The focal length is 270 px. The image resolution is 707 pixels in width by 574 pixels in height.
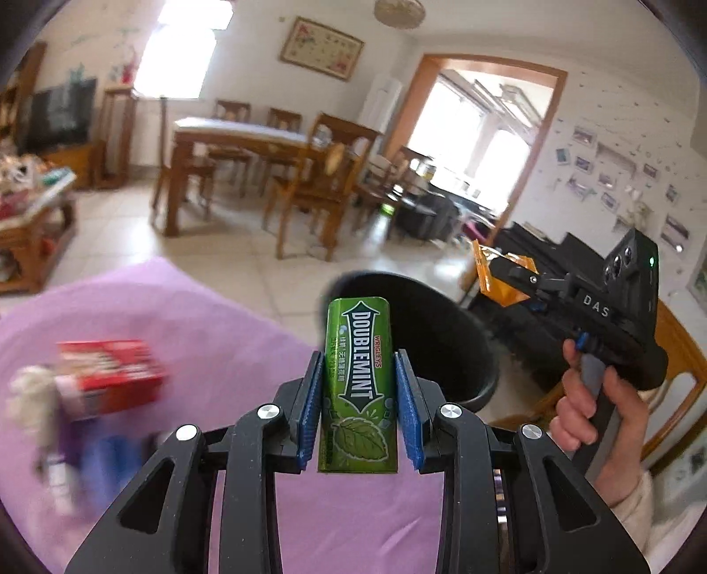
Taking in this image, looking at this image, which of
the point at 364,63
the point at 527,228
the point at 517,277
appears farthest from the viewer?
the point at 364,63

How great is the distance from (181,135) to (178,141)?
43 millimetres

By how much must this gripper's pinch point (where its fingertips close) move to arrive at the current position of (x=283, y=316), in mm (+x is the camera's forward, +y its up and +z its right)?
(1276, -63, -374)

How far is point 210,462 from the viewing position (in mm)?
60

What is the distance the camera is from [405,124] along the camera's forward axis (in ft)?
10.410

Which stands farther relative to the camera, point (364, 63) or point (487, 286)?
point (364, 63)

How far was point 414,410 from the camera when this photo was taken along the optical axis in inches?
3.18

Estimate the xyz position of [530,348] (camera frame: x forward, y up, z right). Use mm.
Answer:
(1637, -358, 1250)

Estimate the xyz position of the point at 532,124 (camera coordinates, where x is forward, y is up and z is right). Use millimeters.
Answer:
(3146, 2886, 2963)

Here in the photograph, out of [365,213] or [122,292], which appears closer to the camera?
[122,292]

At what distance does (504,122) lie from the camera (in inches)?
141.88

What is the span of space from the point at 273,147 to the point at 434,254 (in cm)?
222.5

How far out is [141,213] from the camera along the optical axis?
5.444 feet

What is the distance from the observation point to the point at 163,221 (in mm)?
1687

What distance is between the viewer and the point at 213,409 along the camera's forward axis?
194 millimetres

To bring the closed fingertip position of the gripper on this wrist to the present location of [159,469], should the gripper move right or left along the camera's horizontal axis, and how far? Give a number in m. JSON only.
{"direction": "left", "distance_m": 0.050}

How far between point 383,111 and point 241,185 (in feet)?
6.500

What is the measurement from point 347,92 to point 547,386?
3924mm

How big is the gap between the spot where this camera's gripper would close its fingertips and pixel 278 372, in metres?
0.145

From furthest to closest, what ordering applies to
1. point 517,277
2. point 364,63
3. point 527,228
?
1. point 364,63
2. point 527,228
3. point 517,277

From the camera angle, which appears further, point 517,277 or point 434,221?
point 434,221

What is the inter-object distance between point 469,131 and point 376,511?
17.335ft

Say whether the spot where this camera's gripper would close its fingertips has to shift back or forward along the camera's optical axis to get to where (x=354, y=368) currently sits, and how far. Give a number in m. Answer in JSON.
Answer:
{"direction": "back", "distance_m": 0.027}

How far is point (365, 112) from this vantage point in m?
2.917

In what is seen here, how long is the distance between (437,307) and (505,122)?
5054 mm

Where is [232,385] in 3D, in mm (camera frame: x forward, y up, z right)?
(220, -79, -109)

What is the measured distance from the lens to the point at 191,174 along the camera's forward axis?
1594 mm
